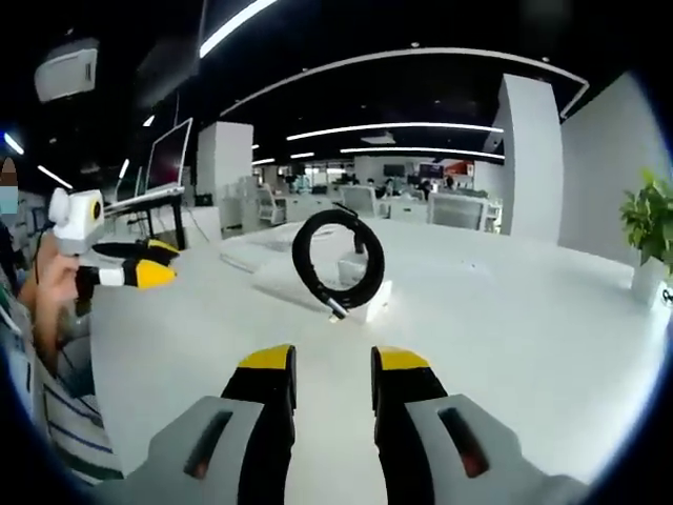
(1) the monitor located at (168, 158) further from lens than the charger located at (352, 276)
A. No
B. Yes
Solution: B
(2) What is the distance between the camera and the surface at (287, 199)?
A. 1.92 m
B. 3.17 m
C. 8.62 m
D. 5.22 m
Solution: B
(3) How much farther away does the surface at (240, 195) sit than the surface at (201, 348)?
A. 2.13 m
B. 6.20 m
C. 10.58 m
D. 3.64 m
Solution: D
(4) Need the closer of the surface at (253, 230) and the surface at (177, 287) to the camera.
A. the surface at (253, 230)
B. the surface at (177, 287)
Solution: B
